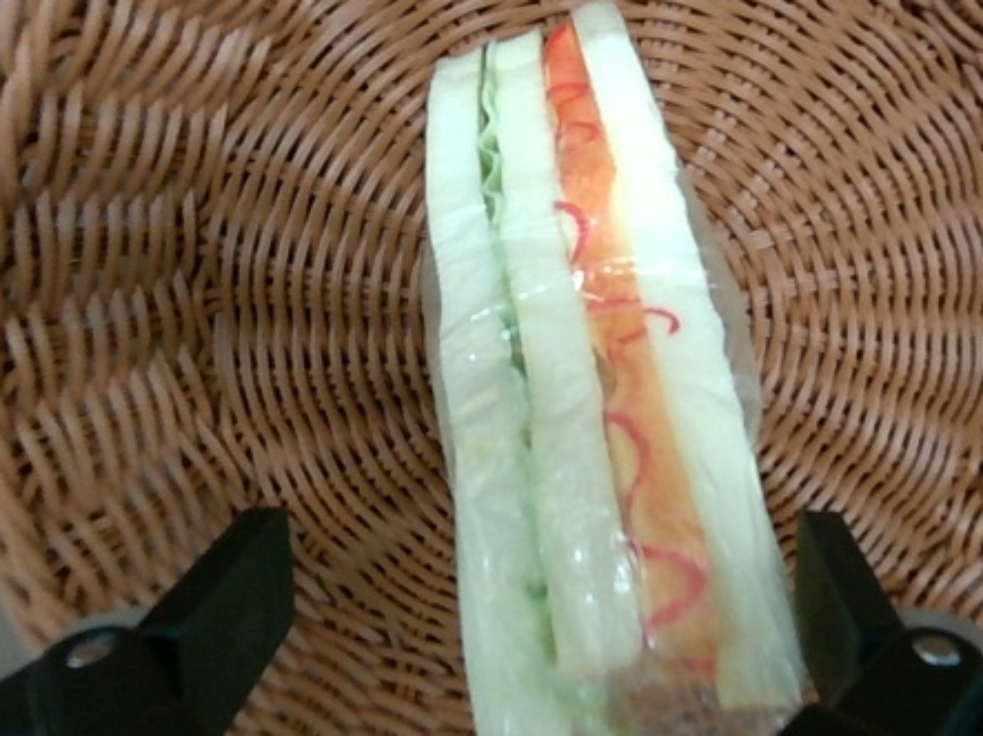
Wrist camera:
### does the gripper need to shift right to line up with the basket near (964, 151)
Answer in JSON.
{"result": true}

